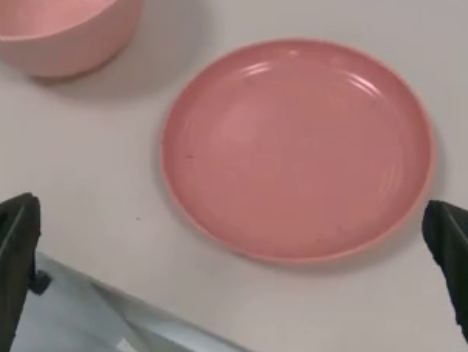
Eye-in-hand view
In terms of distance to the camera, between the pink plate and the pink bowl @ 47,2 the larger belongs to the pink bowl.
The true width of the pink plate is 0.179 m.
